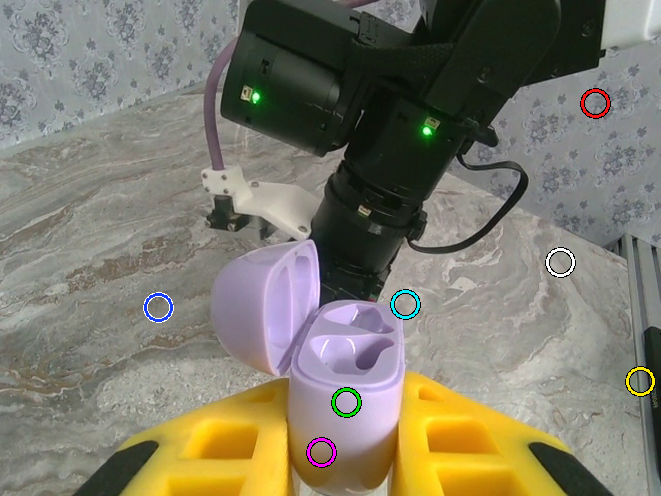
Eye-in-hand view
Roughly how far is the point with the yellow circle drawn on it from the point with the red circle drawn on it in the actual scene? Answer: 37.3 cm
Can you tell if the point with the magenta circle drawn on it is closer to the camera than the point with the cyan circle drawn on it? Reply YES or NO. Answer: YES
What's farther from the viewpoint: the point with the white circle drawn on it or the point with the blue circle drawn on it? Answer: The point with the white circle drawn on it
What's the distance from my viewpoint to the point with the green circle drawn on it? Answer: 6.1 cm
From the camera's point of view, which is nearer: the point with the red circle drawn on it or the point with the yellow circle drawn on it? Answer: The point with the yellow circle drawn on it
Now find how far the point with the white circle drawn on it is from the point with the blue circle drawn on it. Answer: 49.3 cm
